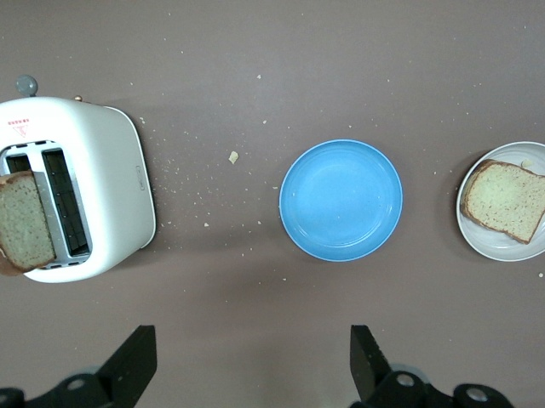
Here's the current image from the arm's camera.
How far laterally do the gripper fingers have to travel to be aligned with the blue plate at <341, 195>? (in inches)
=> Should be 4.7 inches to the right.
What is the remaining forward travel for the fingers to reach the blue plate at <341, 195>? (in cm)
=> About 38.8 centimeters.
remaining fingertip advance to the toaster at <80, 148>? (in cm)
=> 22.3 centimeters or so.
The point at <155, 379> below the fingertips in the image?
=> Yes.
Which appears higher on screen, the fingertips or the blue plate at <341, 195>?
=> In the frame, the blue plate at <341, 195> appears higher than the fingertips.
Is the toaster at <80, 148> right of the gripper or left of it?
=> Left, I think.
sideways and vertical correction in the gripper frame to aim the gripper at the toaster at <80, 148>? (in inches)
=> It's 8.4 inches to the left and 4.4 inches up in the gripper's frame.
